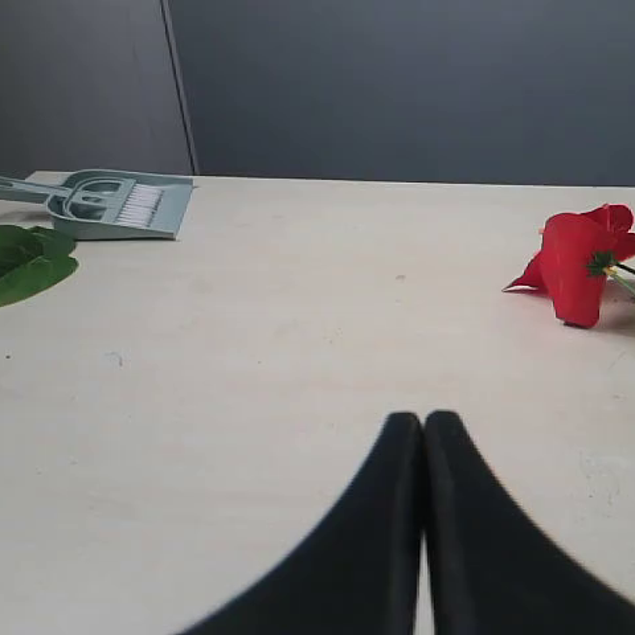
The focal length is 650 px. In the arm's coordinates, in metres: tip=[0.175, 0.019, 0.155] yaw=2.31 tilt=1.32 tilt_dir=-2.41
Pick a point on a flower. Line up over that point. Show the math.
Flower: pixel (582, 259)
Where the gripper would land: below the picture
Gap right in the picture ~ 0.116 m
Gap up in the picture ~ 0.287 m
Picture right, in the arm's axes = (cos(yaw), sin(yaw)) = (cos(2.31), sin(2.31)) = (-0.674, 0.739)
Picture up, in the arm's axes = (-sin(yaw), cos(yaw)) = (-0.739, -0.674)
Move = gap right * picture right + gap up * picture up = 0.116 * (-0.674, 0.739) + 0.287 * (-0.739, -0.674) = (-0.290, -0.108) m
New position = tip + move = (0.175, 0.019) + (-0.290, -0.108) = (-0.115, -0.089) m
Length of the move = sqrt((-0.290)**2 + (-0.108)**2) = 0.309 m
Already lined up (within 0.02 m)? 0.309 >= 0.02, so no
